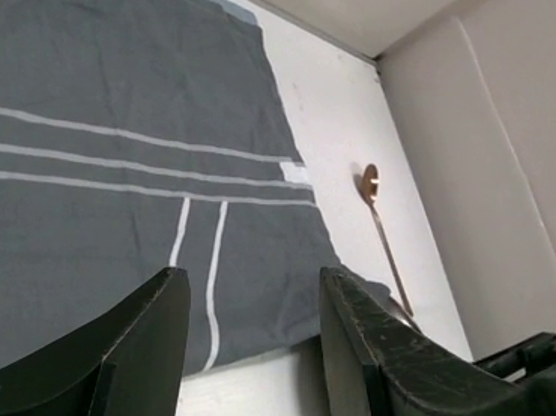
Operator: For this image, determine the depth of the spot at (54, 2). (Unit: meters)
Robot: ~0.496m
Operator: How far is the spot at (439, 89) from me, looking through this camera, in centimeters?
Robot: ~99.1cm
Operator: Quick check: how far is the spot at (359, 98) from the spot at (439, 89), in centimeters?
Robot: ~16.4cm
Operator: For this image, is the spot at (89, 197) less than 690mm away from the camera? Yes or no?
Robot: Yes
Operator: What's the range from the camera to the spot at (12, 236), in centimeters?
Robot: ~38.9cm
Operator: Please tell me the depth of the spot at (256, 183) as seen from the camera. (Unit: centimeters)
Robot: ~61.0cm
